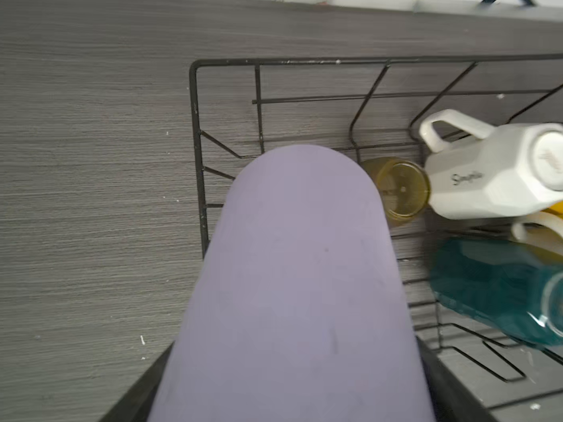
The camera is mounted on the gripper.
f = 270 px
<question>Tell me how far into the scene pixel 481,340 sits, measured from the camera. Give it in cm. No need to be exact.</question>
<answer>around 33 centimetres</answer>
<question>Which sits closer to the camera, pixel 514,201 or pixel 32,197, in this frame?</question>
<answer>pixel 514,201</answer>
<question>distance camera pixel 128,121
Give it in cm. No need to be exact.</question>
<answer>around 31 centimetres</answer>
